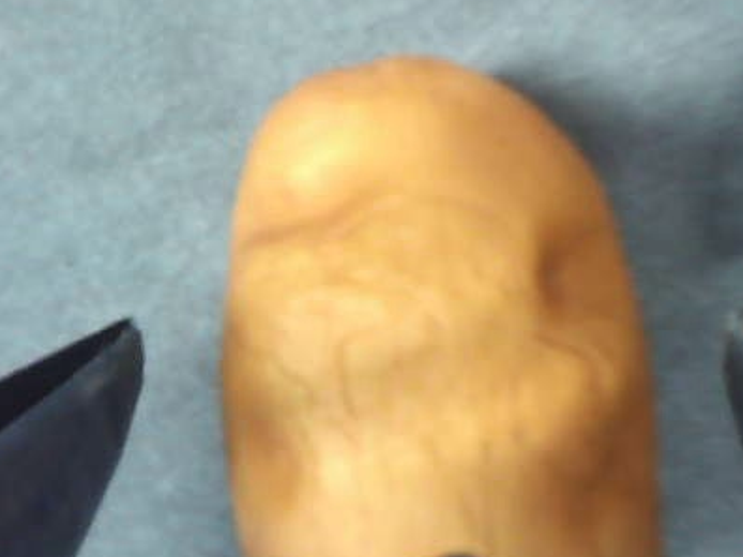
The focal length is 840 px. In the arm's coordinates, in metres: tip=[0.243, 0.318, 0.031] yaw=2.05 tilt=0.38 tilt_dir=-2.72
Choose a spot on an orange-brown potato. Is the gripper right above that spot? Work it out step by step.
Orange-brown potato: at (434, 331)
Where the gripper would land: (447, 340)
Offset right in the image ≈ -0.003 m
Offset up in the image ≈ 0.008 m
Image right, in the arm's axes = (cos(yaw), sin(yaw)) = (cos(2.05), sin(2.05)) = (-0.461, 0.887)
Image up, in the arm's axes = (-sin(yaw), cos(yaw)) = (-0.887, -0.461)
Move = offset right * image right + offset up * image up = -0.003 * (-0.461, 0.887) + 0.008 * (-0.887, -0.461) = (-0.006, -0.006) m
Goal = tip + move = (0.243, 0.318) + (-0.006, -0.006) = (0.237, 0.312) m
Distance to move = sqrt((-0.006)^2 + (-0.006)^2) = 0.008 m
Lined up (within 0.02 m)? 0.008 < 0.02, so yes
